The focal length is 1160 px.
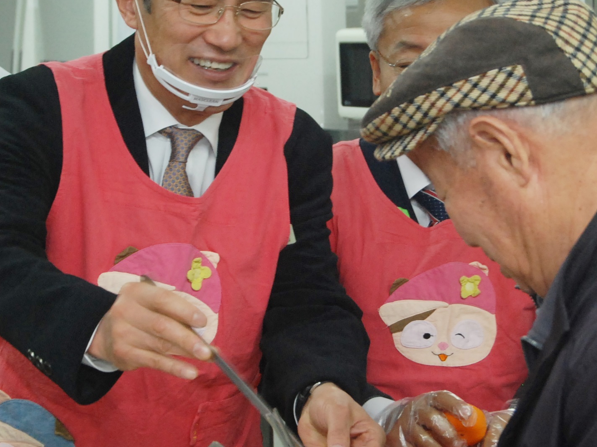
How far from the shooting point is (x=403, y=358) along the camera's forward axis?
215 cm

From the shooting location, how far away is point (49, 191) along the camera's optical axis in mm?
1890

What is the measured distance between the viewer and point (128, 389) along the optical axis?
6.35 feet

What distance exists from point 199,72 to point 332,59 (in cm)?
314

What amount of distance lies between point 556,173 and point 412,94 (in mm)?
169

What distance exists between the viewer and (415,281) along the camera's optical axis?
7.12 feet

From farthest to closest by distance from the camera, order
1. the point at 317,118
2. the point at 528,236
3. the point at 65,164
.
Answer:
the point at 317,118 → the point at 65,164 → the point at 528,236

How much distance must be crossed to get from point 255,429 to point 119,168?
55 centimetres

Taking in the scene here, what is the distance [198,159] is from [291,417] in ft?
1.55

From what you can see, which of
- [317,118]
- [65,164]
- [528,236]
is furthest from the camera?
[317,118]

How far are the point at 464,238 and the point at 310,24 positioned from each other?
12.3 ft

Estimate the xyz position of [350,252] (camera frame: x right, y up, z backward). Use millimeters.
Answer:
(99, -56, -2213)

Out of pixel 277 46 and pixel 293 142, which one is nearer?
pixel 293 142

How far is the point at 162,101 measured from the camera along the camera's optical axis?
1.98 m

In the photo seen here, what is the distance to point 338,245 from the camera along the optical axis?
2.23m

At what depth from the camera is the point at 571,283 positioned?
116cm

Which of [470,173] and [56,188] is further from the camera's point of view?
[56,188]

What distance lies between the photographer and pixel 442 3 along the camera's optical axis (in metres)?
2.16

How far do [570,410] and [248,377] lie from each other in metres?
1.03

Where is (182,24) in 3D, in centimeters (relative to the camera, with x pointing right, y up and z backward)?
(-19, 32, -186)

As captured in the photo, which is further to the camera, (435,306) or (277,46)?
(277,46)

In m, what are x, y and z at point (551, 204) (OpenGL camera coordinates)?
(0.26, 0.02, -1.20)

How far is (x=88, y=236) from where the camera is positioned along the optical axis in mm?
1913
